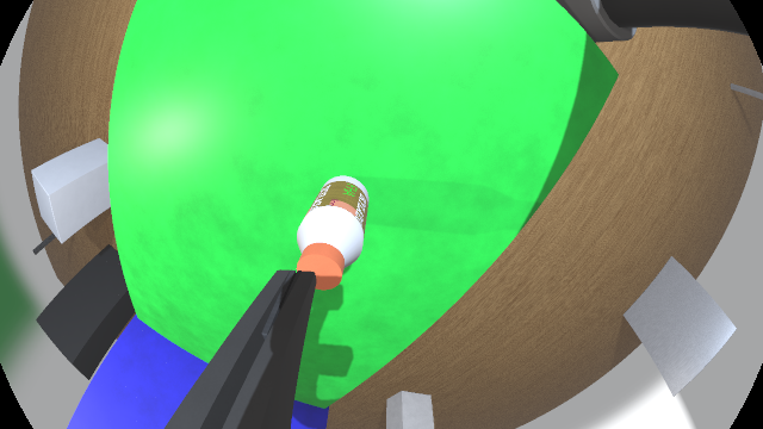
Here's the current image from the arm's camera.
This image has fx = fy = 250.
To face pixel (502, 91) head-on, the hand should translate 148 mm to the right and 87 mm up.
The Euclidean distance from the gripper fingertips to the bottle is 61 mm.
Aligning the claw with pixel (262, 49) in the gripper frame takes 77 mm to the left and 129 mm up.
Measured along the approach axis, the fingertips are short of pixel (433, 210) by 152 mm.
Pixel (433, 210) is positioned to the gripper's right.
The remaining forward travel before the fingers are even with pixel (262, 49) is 147 mm.
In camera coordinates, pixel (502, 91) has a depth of 202 mm.
